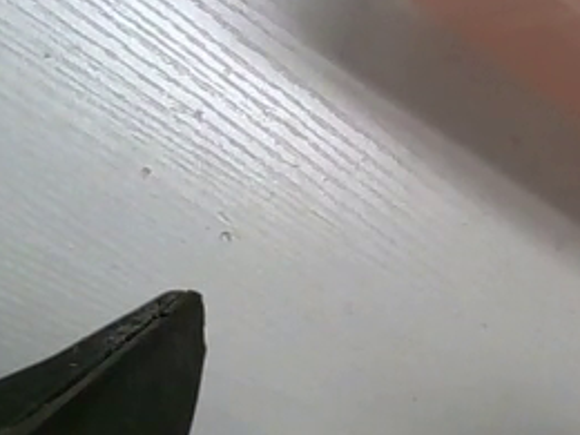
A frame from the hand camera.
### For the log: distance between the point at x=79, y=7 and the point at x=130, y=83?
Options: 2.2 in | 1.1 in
1.1 in

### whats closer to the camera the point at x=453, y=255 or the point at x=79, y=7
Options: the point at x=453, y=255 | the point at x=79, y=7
the point at x=79, y=7

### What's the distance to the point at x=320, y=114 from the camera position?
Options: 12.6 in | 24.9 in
12.6 in

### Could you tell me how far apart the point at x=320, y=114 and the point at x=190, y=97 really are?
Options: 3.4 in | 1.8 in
1.8 in

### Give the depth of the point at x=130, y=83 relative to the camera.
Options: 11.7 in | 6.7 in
11.7 in

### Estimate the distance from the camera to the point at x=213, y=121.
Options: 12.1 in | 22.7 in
12.1 in

